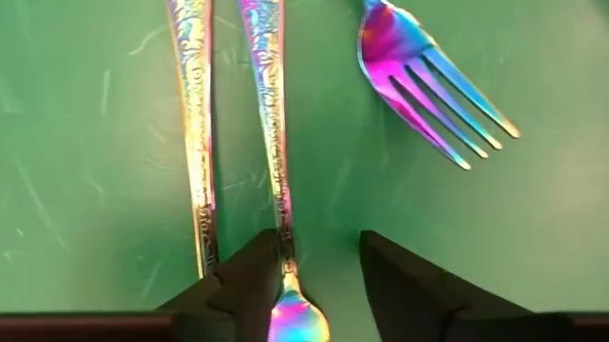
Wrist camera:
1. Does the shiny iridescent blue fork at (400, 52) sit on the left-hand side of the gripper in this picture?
No.
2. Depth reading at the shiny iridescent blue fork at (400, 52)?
9.2cm.
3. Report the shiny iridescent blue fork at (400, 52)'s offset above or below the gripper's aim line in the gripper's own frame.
Up 5.9cm.
